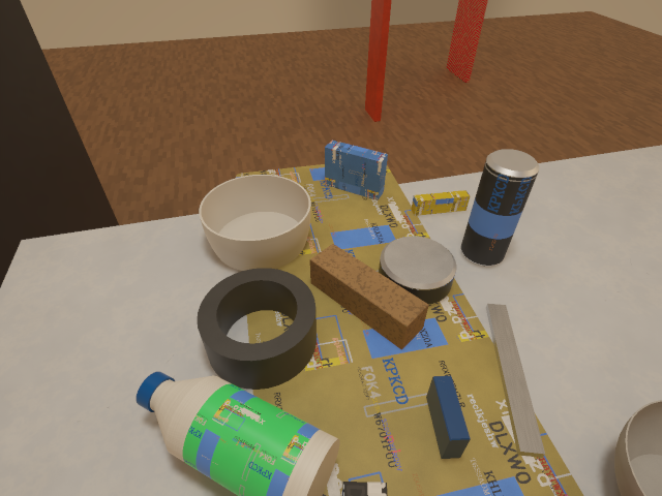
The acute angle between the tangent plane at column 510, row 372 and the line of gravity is 90 degrees.
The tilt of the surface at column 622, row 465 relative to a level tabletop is 82 degrees.
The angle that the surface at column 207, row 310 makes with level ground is 0 degrees.
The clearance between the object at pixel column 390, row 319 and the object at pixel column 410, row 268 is 0.9cm.
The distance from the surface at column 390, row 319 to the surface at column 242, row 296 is 15.2cm.
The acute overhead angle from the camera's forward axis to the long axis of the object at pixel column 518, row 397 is 6 degrees.
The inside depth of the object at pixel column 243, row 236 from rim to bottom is 5.4cm.
